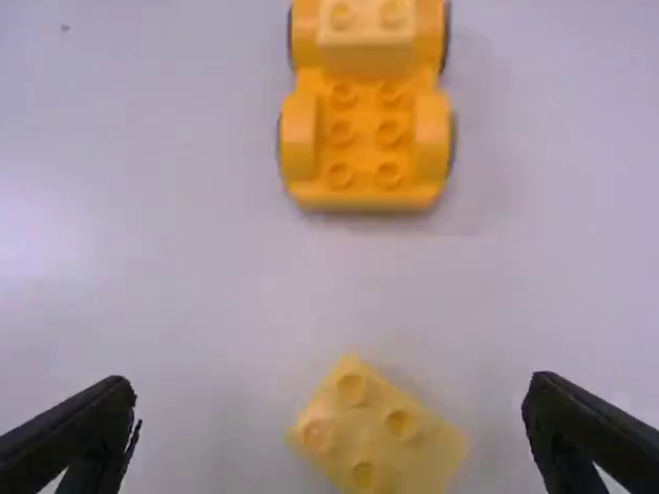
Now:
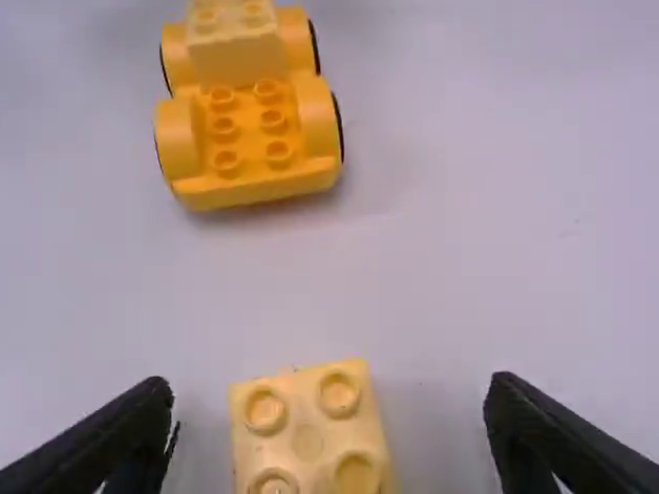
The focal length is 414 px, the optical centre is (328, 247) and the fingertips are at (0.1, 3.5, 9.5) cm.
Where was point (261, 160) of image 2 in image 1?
[372, 175]
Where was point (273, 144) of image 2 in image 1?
[385, 164]
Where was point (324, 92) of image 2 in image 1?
[443, 115]
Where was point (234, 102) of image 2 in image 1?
[354, 100]
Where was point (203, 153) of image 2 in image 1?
[318, 157]
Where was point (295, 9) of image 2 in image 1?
out of view
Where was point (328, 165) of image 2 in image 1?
[432, 192]
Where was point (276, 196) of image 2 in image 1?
[378, 209]
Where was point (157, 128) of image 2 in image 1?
[283, 123]
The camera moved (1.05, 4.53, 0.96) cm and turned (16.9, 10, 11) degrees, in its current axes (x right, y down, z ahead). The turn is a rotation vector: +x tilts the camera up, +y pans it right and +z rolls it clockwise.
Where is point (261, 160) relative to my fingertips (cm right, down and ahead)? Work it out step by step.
Same point in image 1: (372, 175)
Lens distortion: small
Corrected for the turn = (372, 175) rotated by (-16.9, -10, -11) degrees = (297, 298)
Disparity in y = 298 − 160 = 138 px
Pixels from centre = 298 − 247 = 51 px
Depth = (focal length × move down − pixels from centre × move ahead) ÷ disparity = (414 × 4.53 − 51 × 0.96) ÷ 138 = (1875.42 − 48.96) ÷ 138 = 1826.46 ÷ 138 = 13.2 cm
Right of the camera = (x − centre x) × depth ÷ focal length = (261 − 328) × 13.2 ÷ 414 = -2.1 cm
Down from the camera = (y − centre y) × depth ÷ focal length = (160 − 247) × 13.2 ÷ 414 = -2.8 cm
Offset = (right, down, depth) − fingertips = (-2.1, -2.8, 13.2) − (0.1, 3.5, 9.5) = (-2.2, -6.3, 3.7) cm
Between the fingers? no
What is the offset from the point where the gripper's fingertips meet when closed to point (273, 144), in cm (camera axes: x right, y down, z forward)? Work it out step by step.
Same point in image 1: (385, 164)
Lens distortion: small
Corrected for the turn = (385, 164) rotated by (-16.9, -10, -11) degrees = (307, 285)
Disparity in y = 285 − 144 = 141 px
Pixels from centre = 285 − 247 = 38 px
Depth = (focal length × move down − pixels from centre × move ahead) ÷ disparity = (414 × 4.53 − 38 × 0.96) ÷ 141 = (1875.42 − 36.48) ÷ 141 = 1838.94 ÷ 141 = 13.0 cm
Right of the camera = (x − centre x) × depth ÷ focal length = (273 − 328) × 13.0 ÷ 414 = -1.7 cm
Down from the camera = (y − centre y) × depth ÷ focal length = (144 − 247) × 13.0 ÷ 414 = -3.2 cm
Offset = (right, down, depth) − fingertips = (-1.7, -3.2, 13.0) − (0.1, 3.5, 9.5) = (-1.8, -6.7, 3.5) cm
Between the fingers? no
